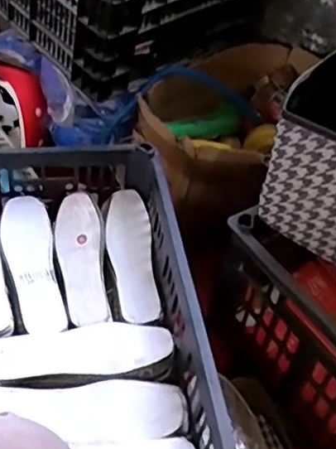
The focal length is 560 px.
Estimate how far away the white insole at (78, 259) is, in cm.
78.7
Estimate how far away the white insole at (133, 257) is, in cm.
80.2
